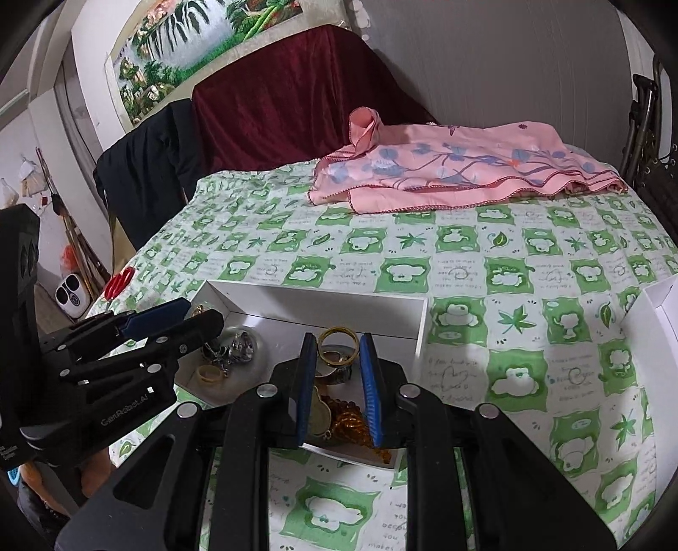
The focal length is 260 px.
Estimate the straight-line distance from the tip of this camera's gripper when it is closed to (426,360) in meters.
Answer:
0.069

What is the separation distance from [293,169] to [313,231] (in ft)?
0.814

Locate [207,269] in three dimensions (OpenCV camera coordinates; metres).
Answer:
(-0.168, -0.010, 0.309)

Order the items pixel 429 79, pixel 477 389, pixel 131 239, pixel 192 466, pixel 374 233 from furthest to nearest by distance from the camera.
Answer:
pixel 131 239 > pixel 429 79 > pixel 374 233 > pixel 477 389 > pixel 192 466

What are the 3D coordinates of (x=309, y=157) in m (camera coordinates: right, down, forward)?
(-0.055, -0.247, 0.499)

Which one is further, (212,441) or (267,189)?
(267,189)

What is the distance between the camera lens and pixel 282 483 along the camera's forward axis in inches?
4.70

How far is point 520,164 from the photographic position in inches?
11.39

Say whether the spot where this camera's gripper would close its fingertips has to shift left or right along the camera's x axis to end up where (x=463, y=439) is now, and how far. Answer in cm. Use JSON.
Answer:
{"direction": "right", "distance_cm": 3.8}

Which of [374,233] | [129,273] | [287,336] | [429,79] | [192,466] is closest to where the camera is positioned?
[192,466]

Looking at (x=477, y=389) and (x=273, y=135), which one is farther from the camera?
(x=273, y=135)

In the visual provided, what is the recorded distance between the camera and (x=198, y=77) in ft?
1.911

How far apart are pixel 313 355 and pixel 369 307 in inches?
2.55

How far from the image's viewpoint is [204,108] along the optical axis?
49.0 centimetres

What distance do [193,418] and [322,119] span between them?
50.8cm

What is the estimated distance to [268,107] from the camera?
0.456 m

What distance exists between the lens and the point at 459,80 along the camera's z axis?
1.440ft

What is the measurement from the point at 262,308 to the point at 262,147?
1.514 feet

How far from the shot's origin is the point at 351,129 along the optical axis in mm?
425

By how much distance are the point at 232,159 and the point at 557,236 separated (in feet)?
2.184

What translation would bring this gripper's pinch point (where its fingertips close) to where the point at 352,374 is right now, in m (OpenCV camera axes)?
(0.009, 0.027, 0.033)

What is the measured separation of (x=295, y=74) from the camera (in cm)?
38.7

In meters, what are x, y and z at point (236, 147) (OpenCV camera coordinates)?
(-0.242, -0.315, 0.544)

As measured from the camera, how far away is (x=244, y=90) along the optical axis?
0.438 metres

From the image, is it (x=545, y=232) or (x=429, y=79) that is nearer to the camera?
(x=545, y=232)

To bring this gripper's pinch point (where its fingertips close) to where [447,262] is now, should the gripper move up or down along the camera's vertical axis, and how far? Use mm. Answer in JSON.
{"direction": "up", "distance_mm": 50}

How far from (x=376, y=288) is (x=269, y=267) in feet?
0.405
